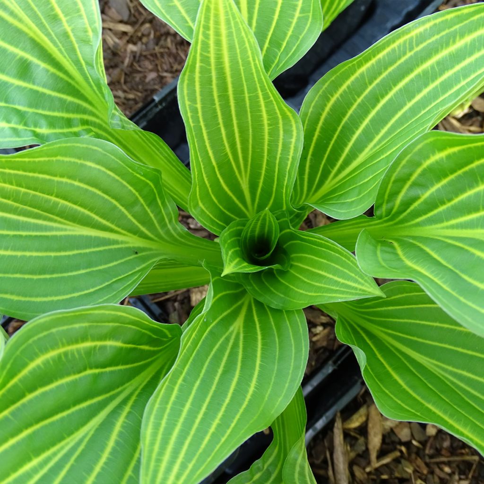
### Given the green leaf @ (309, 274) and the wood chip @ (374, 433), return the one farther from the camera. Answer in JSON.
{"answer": "wood chip"}

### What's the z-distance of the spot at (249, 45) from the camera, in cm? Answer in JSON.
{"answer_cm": 29.0}

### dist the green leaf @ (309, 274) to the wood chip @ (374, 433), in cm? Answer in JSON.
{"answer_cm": 18.7}

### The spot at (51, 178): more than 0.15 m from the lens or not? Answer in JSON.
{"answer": true}

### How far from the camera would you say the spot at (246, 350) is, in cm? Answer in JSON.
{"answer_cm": 32.4}

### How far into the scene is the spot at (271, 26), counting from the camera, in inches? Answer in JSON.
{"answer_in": 13.5}

